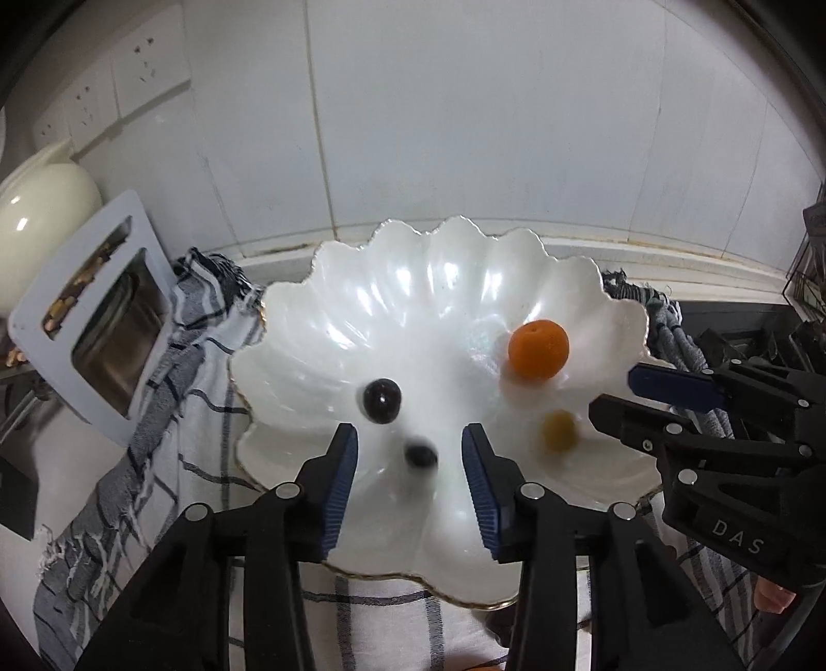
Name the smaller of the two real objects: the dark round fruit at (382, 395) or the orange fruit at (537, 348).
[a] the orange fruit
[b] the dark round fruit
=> b
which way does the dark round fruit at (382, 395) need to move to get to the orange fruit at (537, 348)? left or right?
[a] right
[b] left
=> a
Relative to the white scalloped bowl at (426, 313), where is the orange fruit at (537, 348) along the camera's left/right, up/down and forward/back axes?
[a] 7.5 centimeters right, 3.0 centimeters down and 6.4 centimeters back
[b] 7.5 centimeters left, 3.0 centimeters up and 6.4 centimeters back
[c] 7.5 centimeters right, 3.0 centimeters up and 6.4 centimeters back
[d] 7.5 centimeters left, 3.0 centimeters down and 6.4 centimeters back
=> a
